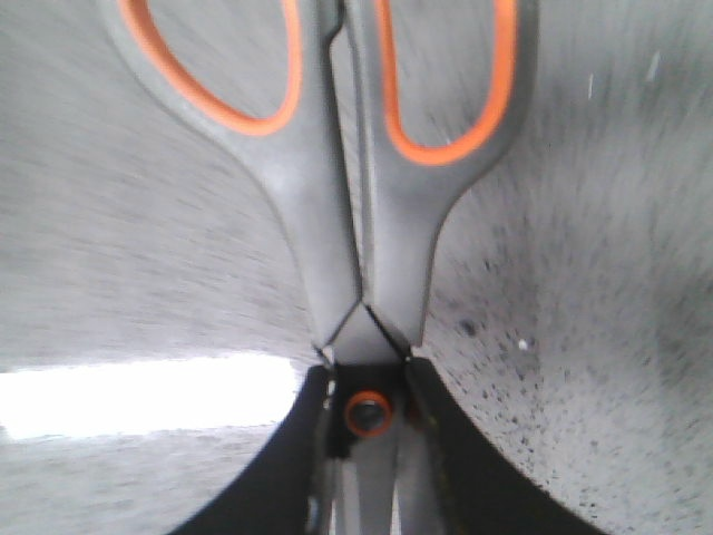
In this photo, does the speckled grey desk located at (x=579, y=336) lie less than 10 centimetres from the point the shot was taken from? no
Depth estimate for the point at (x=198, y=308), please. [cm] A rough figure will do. approx. 24 centimetres
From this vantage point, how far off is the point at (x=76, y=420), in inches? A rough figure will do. approx. 9 inches
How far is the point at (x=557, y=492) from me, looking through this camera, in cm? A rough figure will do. approx. 23 centimetres
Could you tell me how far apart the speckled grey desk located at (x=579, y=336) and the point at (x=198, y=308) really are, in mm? approx. 163 millimetres
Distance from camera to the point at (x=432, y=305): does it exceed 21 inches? no
